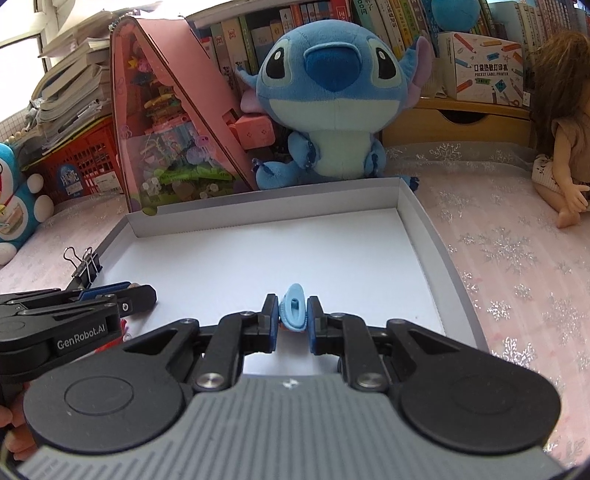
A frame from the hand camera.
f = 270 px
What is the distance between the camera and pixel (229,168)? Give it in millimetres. Depth: 275 millimetres.
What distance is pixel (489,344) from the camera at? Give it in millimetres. Somewhere near 130 millimetres.
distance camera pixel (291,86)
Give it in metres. 0.214 metres from the camera.
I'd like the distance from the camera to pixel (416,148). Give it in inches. The depth is 12.2 inches.
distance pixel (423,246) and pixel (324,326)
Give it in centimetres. My estimate is 12.9 centimetres.
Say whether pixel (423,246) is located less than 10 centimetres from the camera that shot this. no
